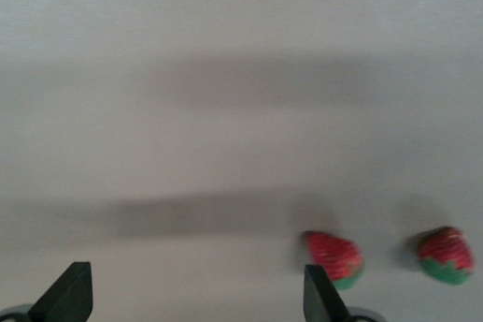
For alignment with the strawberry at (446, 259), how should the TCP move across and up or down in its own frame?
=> right: 153 millimetres and down: 25 millimetres
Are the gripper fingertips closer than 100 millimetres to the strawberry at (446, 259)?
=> nope
